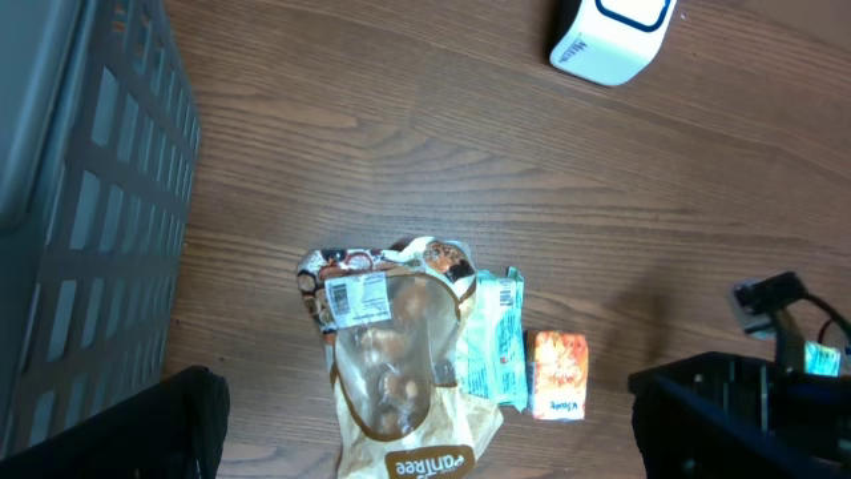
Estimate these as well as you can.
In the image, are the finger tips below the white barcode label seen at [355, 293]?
Yes.
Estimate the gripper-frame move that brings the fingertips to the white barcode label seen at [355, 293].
Left 57 mm / down 115 mm / forward 217 mm.
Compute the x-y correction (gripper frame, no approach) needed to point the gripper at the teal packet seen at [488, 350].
Right 52 mm / down 177 mm.
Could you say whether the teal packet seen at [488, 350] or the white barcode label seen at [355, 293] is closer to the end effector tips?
The white barcode label.
